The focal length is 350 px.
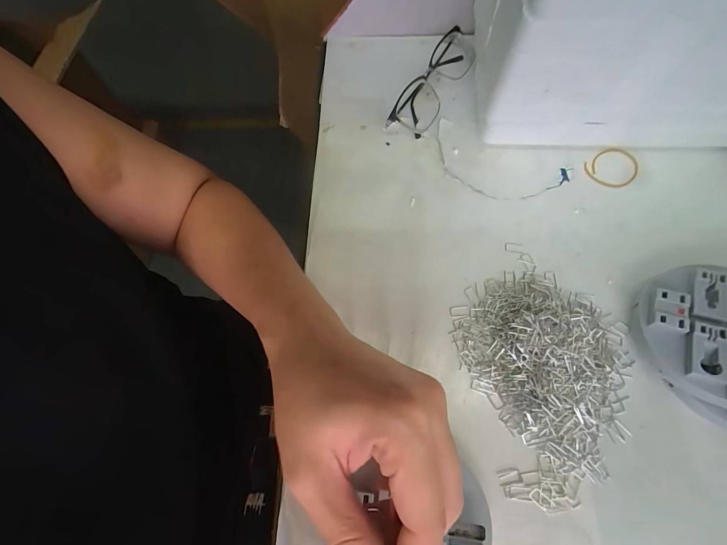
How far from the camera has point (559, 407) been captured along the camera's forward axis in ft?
0.850

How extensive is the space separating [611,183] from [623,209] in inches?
1.16

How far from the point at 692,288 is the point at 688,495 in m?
0.144

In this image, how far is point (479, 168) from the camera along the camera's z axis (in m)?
0.344

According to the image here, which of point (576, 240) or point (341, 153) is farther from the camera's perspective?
point (341, 153)

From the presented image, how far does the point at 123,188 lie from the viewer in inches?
9.65

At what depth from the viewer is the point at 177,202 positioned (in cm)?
29.0

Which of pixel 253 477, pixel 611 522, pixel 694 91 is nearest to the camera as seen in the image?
pixel 611 522

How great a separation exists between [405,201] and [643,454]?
26.8 cm

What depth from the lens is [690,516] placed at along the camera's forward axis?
0.238 metres

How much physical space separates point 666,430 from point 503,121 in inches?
10.93

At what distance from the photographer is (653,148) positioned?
34.4cm

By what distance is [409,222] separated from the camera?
1.088 ft

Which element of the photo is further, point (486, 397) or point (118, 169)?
point (486, 397)

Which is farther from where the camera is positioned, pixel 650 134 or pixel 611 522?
pixel 650 134

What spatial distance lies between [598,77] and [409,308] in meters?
0.231

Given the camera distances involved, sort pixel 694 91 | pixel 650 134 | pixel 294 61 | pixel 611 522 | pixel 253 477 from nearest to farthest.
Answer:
pixel 611 522 < pixel 694 91 < pixel 650 134 < pixel 253 477 < pixel 294 61

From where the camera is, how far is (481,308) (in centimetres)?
29.6

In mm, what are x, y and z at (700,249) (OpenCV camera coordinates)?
(293, -20, 308)

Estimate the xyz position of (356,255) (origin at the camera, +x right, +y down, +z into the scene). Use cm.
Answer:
(-0.6, -1.5, 32.1)

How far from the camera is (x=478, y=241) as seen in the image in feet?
1.056

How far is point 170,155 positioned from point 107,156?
0.073 m

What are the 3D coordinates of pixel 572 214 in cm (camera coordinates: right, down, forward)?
(19.2, -5.3, 32.5)
